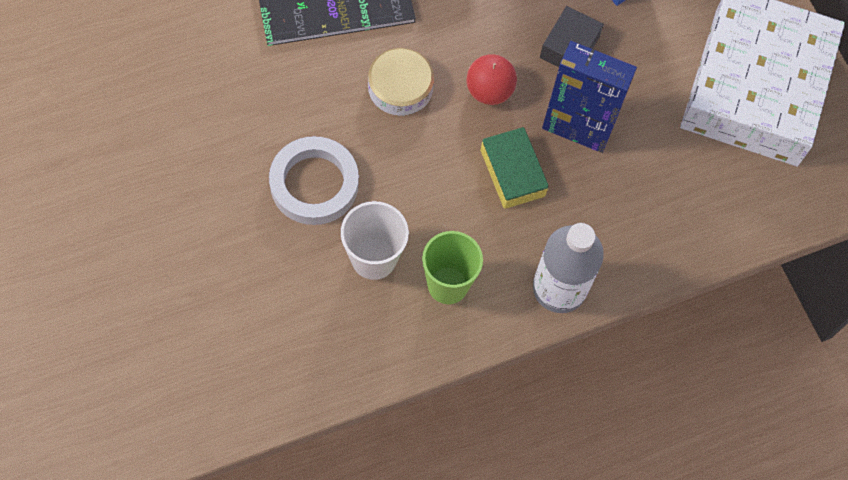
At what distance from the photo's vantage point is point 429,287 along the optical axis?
5.090ft

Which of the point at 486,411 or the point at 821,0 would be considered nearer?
the point at 821,0

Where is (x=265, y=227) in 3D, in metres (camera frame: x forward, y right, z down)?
(1.605, -0.198, -0.016)

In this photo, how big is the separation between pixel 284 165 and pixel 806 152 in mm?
660

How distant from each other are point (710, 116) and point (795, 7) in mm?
202

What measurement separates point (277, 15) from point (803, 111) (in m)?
0.693

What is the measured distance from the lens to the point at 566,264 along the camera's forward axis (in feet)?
4.792

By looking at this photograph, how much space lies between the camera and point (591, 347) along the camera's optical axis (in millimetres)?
2259

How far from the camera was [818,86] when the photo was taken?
5.401 feet

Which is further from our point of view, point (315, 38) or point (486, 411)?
point (486, 411)

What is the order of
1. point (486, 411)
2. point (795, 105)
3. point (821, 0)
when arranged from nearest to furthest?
point (795, 105)
point (821, 0)
point (486, 411)

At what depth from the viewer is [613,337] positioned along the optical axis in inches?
89.29

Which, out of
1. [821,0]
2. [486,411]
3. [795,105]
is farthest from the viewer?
[486,411]

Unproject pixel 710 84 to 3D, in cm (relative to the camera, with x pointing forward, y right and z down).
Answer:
(164.0, 36.5, -19.8)

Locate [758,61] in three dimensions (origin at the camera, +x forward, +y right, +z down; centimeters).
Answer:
(165.6, 43.1, -23.0)

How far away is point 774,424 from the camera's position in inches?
87.46

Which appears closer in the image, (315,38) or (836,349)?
(315,38)

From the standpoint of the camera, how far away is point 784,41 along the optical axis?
5.476 feet

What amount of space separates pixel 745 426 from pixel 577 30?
870 millimetres

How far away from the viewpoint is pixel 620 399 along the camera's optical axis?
2.226 meters

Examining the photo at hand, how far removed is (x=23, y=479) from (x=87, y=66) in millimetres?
541

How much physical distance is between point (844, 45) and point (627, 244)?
53.5 cm

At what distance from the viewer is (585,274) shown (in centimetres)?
146.8
